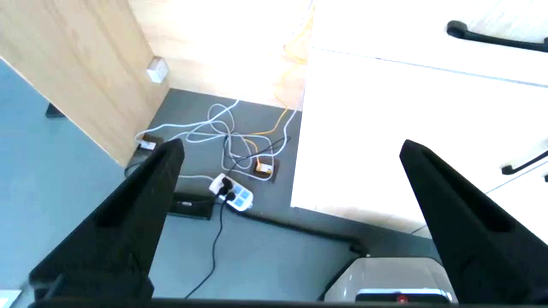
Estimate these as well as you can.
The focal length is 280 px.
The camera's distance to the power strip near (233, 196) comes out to 1046 mm.
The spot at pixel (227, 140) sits 1162 mm from the camera.
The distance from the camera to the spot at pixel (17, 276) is 917 mm.
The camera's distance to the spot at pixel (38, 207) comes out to 1029 mm.
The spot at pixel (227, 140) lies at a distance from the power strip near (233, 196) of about 245 mm.
